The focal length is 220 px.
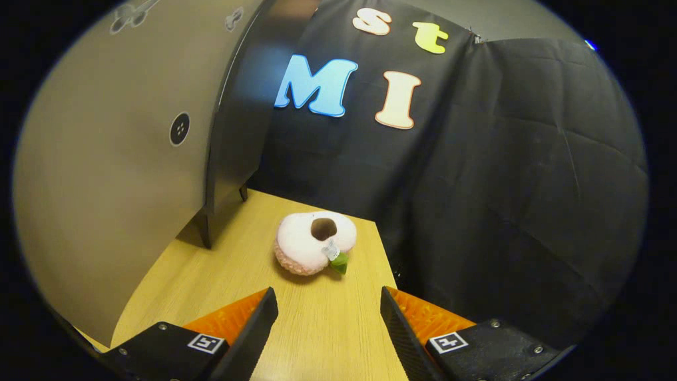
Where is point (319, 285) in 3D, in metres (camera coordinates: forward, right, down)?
(0.393, -0.036, 0.219)

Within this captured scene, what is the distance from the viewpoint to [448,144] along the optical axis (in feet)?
2.489

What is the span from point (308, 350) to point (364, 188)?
672 millimetres

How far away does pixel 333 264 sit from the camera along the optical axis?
0.417 metres

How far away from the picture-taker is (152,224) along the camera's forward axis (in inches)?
6.70

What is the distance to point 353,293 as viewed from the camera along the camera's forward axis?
1.305 ft

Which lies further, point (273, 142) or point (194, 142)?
point (273, 142)

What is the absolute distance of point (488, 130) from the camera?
616mm

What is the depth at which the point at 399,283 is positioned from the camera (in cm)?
84.5

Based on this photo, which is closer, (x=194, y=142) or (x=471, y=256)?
(x=194, y=142)

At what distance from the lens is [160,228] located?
187 millimetres

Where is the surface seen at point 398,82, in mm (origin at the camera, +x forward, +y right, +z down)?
(760, 255, -514)

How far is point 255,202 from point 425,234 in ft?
2.084

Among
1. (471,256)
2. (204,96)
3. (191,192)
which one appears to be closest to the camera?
(204,96)

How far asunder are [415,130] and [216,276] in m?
0.857

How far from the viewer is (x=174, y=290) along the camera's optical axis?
242 mm

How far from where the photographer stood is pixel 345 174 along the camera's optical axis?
0.808 meters

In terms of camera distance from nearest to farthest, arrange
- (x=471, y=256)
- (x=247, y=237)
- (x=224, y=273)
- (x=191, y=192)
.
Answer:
(x=191, y=192)
(x=224, y=273)
(x=247, y=237)
(x=471, y=256)

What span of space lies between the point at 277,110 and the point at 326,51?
0.369 metres

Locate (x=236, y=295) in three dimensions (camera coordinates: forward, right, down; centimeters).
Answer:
(29.7, -17.5, 20.6)

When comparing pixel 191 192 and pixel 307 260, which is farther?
pixel 307 260

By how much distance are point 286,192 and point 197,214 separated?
0.451 metres

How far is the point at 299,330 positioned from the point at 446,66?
3.872 feet
